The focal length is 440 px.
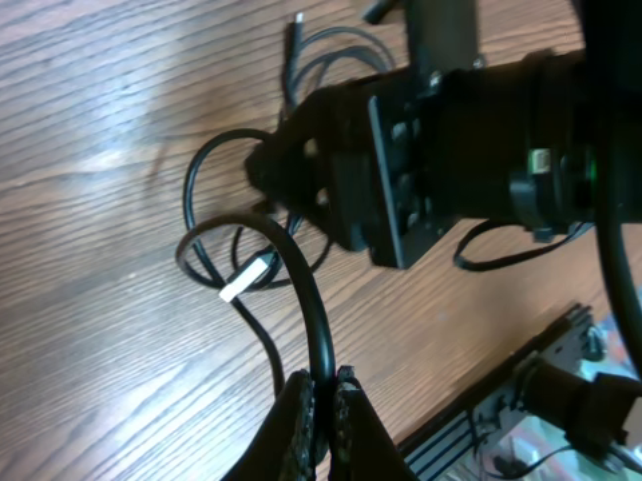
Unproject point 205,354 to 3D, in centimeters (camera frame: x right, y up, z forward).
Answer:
(-9.0, -8.9, 34.0)

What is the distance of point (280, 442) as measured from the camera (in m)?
0.064

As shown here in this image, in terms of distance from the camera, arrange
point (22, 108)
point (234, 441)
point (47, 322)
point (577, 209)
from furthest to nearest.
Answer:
point (234, 441)
point (47, 322)
point (22, 108)
point (577, 209)

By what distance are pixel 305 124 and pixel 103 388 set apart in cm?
24.9

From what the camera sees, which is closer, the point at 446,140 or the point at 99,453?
the point at 446,140

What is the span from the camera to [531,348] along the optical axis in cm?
53.6

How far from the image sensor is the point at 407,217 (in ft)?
0.511

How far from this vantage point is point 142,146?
29.6 centimetres

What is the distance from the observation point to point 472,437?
489 millimetres

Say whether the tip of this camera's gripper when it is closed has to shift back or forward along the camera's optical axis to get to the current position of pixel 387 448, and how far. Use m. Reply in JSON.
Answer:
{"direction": "back", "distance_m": 0.033}

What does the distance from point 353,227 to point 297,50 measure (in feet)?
0.730

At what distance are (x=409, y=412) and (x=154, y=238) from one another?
322mm

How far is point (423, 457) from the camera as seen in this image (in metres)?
0.458

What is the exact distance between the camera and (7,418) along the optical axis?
0.920 feet

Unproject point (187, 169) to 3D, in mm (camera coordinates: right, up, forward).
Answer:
(-95, 51, 312)

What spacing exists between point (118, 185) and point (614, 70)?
28.0cm

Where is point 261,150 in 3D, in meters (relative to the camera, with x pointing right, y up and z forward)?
(-0.028, 0.043, 0.209)

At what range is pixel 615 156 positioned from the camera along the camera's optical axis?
11.8cm

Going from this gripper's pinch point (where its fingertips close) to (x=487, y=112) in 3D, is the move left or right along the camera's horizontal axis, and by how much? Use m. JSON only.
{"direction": "right", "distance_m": 0.053}

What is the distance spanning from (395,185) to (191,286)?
0.731 ft

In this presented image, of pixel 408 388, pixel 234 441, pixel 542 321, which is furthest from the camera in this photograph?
pixel 542 321

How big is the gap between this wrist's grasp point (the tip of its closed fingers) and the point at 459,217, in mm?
97

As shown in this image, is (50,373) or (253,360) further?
(253,360)

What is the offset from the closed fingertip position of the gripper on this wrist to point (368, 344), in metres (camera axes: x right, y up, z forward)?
(0.045, -0.066, 0.324)

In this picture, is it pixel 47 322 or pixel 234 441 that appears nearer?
pixel 47 322

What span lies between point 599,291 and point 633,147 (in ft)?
1.995

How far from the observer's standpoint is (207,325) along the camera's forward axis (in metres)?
0.338
